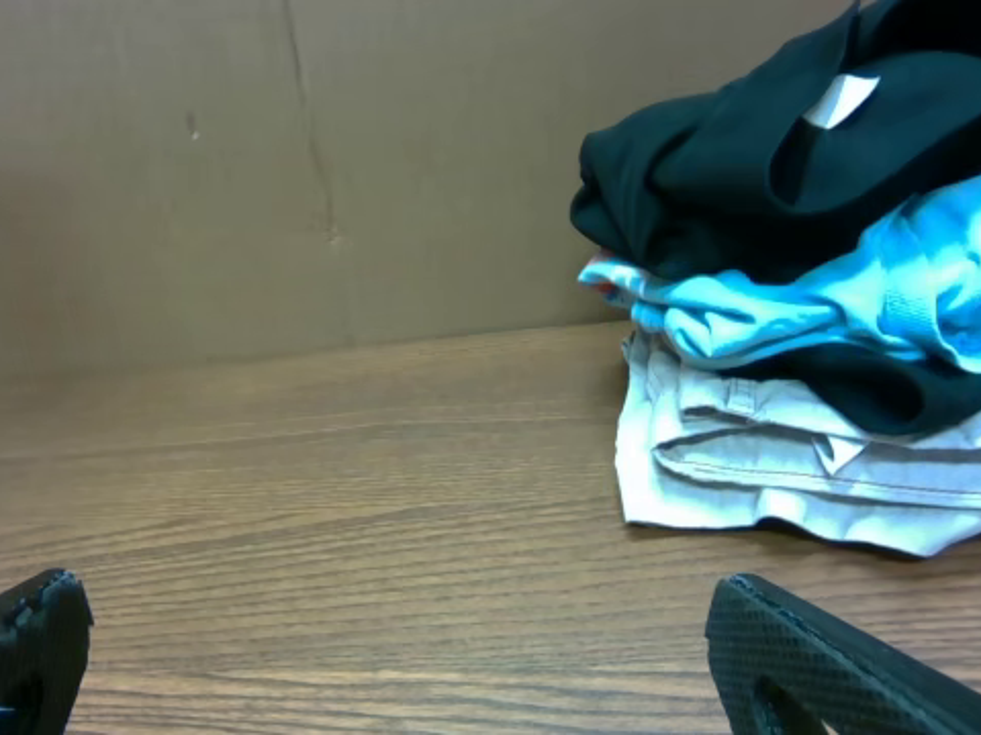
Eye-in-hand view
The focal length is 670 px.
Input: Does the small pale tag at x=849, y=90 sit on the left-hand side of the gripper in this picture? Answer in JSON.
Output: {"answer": false}
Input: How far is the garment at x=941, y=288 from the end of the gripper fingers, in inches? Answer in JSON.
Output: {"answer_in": 12.0}
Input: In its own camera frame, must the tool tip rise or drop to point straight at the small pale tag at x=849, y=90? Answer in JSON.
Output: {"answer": "up"}
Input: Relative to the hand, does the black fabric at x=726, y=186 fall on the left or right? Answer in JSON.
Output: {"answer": "right"}
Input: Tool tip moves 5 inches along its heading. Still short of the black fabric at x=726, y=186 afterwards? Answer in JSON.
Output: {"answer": true}
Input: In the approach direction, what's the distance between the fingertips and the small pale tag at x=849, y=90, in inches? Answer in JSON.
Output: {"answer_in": 10.1}
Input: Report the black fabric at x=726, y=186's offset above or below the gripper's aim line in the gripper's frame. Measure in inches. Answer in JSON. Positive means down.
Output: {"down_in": -0.8}
